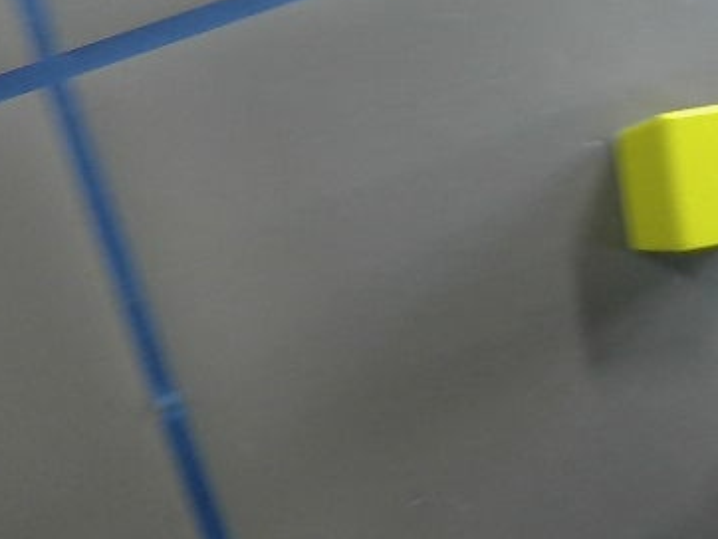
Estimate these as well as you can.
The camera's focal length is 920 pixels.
At what distance from the camera does the surface at (510, 304) appear? Roughly is fine.

Looks like 36 cm.

Report the point-to-point distance between the surface at (588, 292) and the surface at (171, 10). Roughly is fine.

I'd say 19 cm.

What is the distance between the camera and the surface at (588, 292)? Roughly is fine.

Close to 36 cm.

Roughly how far is the surface at (262, 232) from the surface at (673, 125) in the actual scene? Roughly is fine.

My estimate is 15 cm.

depth from camera for the surface at (262, 232)
Roughly is fine.

I'd say 35 cm.

Tell me how far into the scene the surface at (673, 125) sits, measured from the camera. Roughly is fine.

Looks like 31 cm.

Would you say the surface at (171, 10) sits under 20 cm away from the camera?

No.

